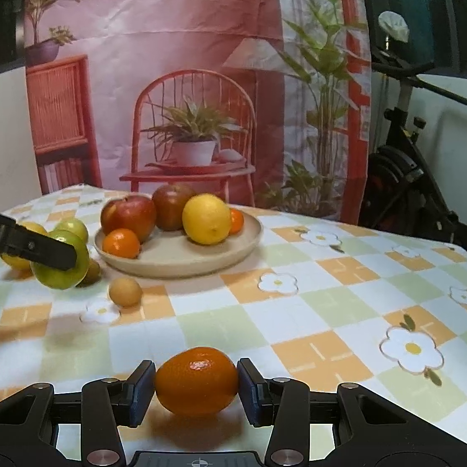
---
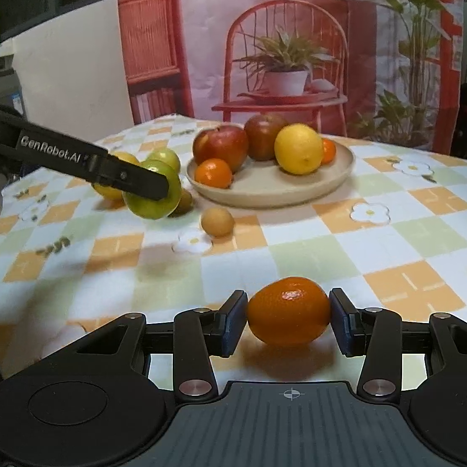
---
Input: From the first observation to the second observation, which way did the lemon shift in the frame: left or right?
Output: right
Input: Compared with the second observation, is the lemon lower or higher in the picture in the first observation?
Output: lower
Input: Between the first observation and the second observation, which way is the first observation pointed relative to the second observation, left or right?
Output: right
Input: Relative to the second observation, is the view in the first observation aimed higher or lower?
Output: higher
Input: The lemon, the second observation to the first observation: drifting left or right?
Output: left
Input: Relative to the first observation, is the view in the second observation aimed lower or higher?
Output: lower
